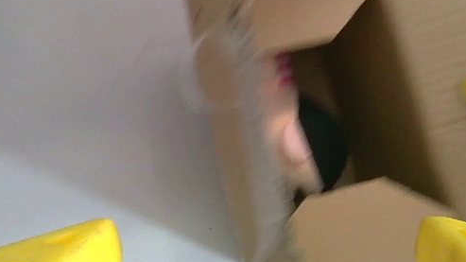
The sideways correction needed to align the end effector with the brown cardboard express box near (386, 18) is 0.083 metres to the right.
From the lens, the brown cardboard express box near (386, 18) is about 0.255 metres away.
